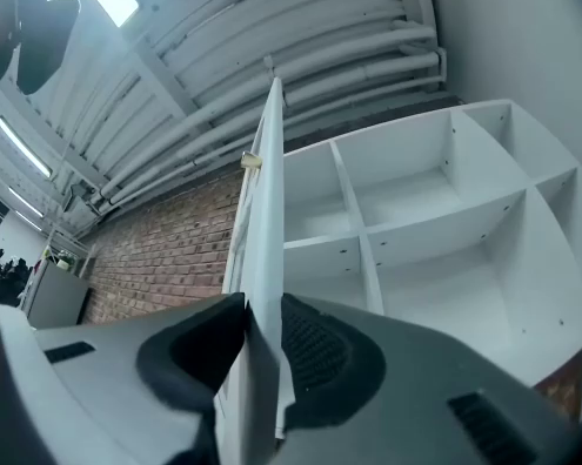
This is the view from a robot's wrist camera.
farther from lens, the spot at (369,189) or the spot at (381,94) = the spot at (381,94)
the spot at (323,72) distance from viewpoint = 93.5 centimetres
the spot at (325,175) depth = 58.1 centimetres
sensor-to-spot at (214,184) distance = 115.5 centimetres
camera-to-spot at (129,160) distance = 143.2 centimetres
viewer distance to the spot at (98,223) = 193.6 centimetres
